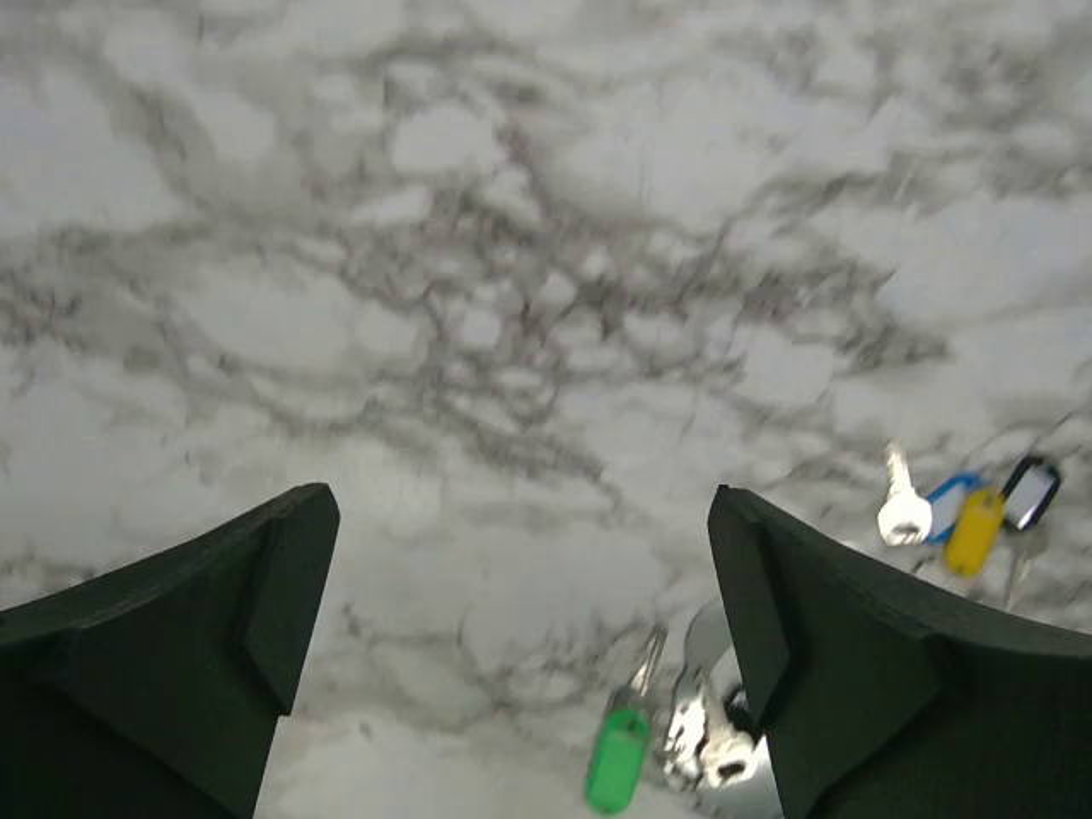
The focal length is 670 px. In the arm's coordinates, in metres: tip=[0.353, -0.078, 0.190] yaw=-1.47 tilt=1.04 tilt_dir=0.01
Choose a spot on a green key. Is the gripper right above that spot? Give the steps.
Green key: at (627, 732)
Where the gripper would land: (485, 515)
Gap right in the picture ≈ 0.067 m
Gap up in the picture ≈ -0.100 m
Picture right, in the arm's axes = (cos(yaw), sin(yaw)) = (cos(-1.47), sin(-1.47)) = (0.101, -0.995)
Picture up, in the arm's axes = (-sin(yaw), cos(yaw)) = (0.995, 0.101)
Move = gap right × picture right + gap up × picture up = 0.067 × (0.101, -0.995) + (-0.100) × (0.995, 0.101) = (-0.093, -0.077) m
Goal = tip + move = (0.353, -0.078) + (-0.093, -0.077) = (0.260, -0.155) m
Distance to move = √((-0.093)² + (-0.077)²) = 0.121 m
Lined up (within 0.02 m)? 0.121 ≥ 0.02, so no
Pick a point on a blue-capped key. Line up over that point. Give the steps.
Blue-capped key: at (949, 495)
Where the gripper would land: (485, 515)
Gap right in the picture ≈ 0.243 m
Gap up in the picture ≈ 0.010 m
Picture right, in the arm's axes = (cos(yaw), sin(yaw)) = (cos(-1.47), sin(-1.47)) = (0.101, -0.995)
Picture up, in the arm's axes = (-sin(yaw), cos(yaw)) = (0.995, 0.101)
Move = gap right × picture right + gap up × picture up = 0.243 × (0.101, -0.995) + 0.010 × (0.995, 0.101) = (0.034, -0.241) m
Goal = tip + move = (0.353, -0.078) + (0.034, -0.241) = (0.387, -0.319) m
Distance to move = √(0.034² + (-0.241)²) = 0.243 m
Lined up to begin with (within 0.02 m)? 0.243 ≥ 0.02, so no
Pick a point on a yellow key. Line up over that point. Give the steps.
Yellow key: at (983, 511)
Where the gripper would land: (485, 515)
Gap right in the picture ≈ 0.257 m
Gap up in the picture ≈ 0.001 m
Picture right, in the arm's axes = (cos(yaw), sin(yaw)) = (cos(-1.47), sin(-1.47)) = (0.101, -0.995)
Picture up, in the arm's axes = (-sin(yaw), cos(yaw)) = (0.995, 0.101)
Move = gap right × picture right + gap up × picture up = 0.257 × (0.101, -0.995) + 0.001 × (0.995, 0.101) = (0.027, -0.256) m
Goal = tip + move = (0.353, -0.078) + (0.027, -0.256) = (0.380, -0.334) m
Distance to move = √(0.027² + (-0.256)²) = 0.257 m
Lined up to begin with (within 0.02 m)? 0.257 ≥ 0.02, so no
